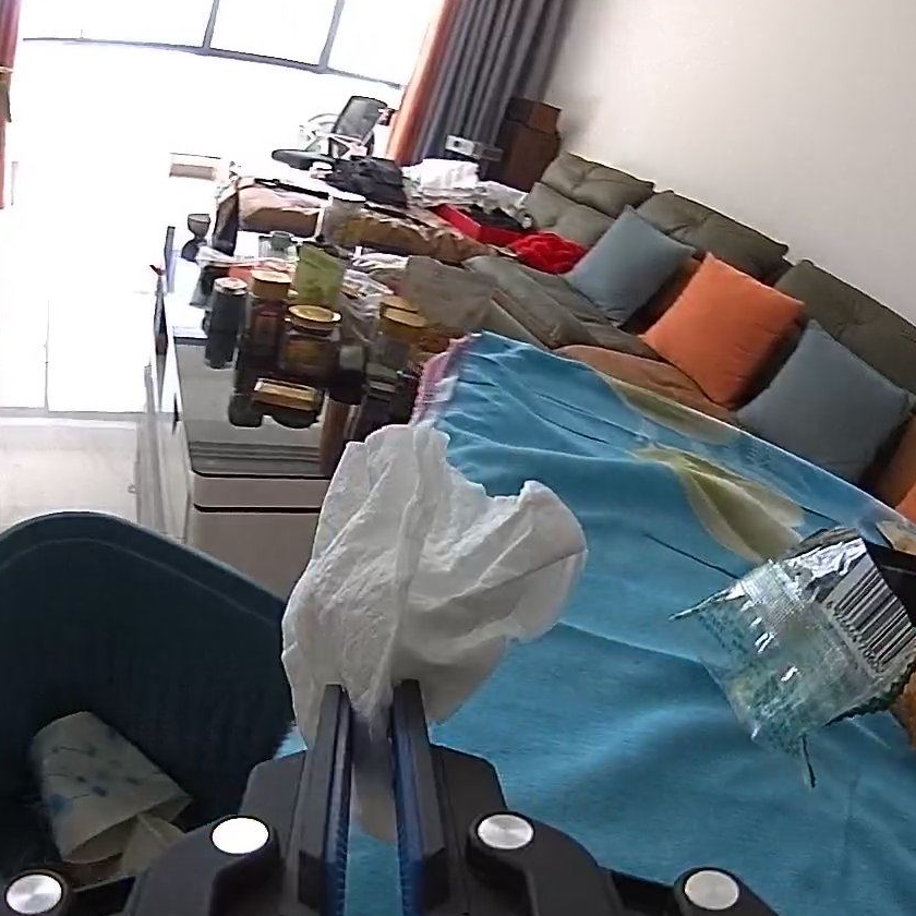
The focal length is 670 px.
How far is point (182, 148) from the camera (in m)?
4.20
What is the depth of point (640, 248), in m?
2.09
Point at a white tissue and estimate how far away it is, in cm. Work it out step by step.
Pixel: (429, 574)
Opposite edges: (312, 553), (503, 652)
Size in the image = √((503 - 312)² + (652 - 553)²) = 215 px
Real size ≈ 4.1 cm
Depth = focal length · real size / size in the image = 670 · 4.1 / 215 = 12.8 cm
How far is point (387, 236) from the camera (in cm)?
224.8
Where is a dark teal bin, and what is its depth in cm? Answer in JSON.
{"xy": [72, 613], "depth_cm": 30.8}
